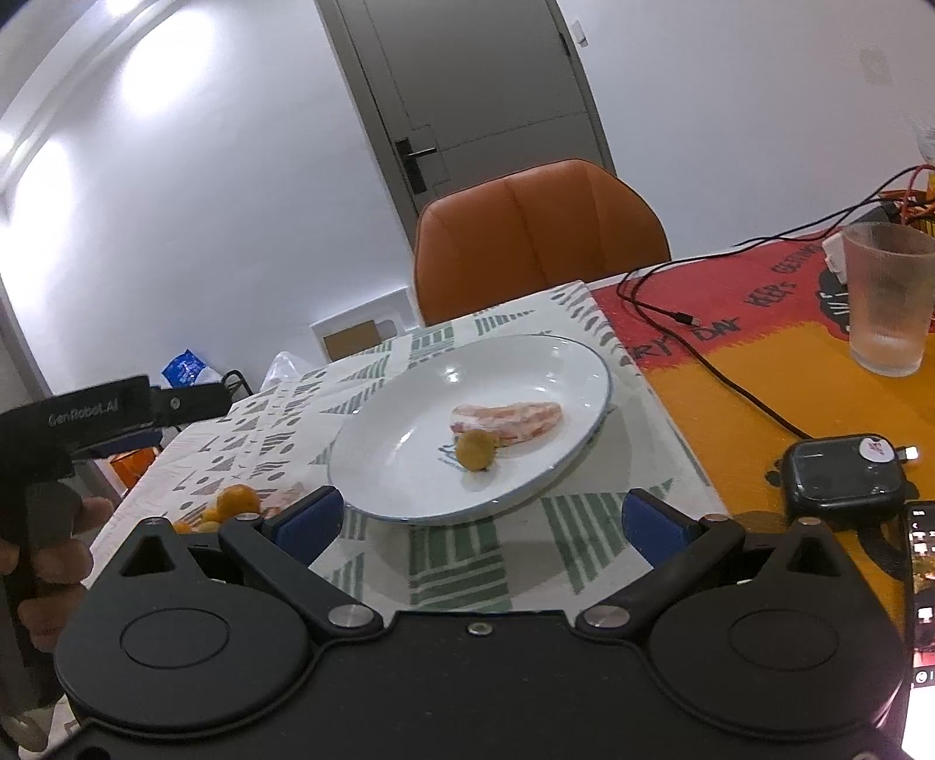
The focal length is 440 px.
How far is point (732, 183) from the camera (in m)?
0.84
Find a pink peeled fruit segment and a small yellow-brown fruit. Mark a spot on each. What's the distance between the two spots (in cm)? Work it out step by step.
Pink peeled fruit segment: at (509, 418), depth: about 29.8 cm
Small yellow-brown fruit: at (475, 451), depth: about 28.6 cm
Offset across the image: about 3.1 cm
Depth offset = 29.8 - 28.6 = 1.2 cm
Total distance = sqrt(offset across the image^2 + depth offset^2) = sqrt(3.1^2 + 1.2^2) = 3.3 cm
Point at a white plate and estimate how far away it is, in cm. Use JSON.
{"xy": [409, 410], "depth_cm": 36.5}
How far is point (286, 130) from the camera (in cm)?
141.6
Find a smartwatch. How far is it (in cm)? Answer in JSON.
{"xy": [842, 474], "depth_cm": 15.9}
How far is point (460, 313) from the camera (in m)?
0.75
